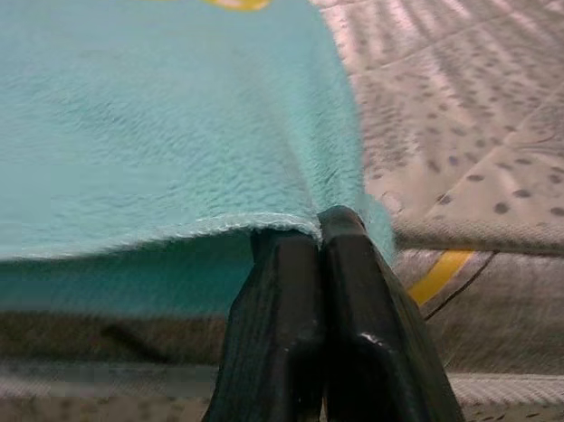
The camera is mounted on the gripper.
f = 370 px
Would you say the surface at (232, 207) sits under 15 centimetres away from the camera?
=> yep
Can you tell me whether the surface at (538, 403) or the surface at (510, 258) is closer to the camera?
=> surface at (510, 258)
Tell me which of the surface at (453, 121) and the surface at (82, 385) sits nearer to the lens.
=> surface at (82, 385)
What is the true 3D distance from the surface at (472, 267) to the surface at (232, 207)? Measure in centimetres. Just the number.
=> 9.8
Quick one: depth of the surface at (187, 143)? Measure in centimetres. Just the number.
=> 12.0
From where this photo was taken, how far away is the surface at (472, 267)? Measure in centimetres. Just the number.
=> 13.9
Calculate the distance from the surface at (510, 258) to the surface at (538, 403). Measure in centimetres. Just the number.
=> 7.9
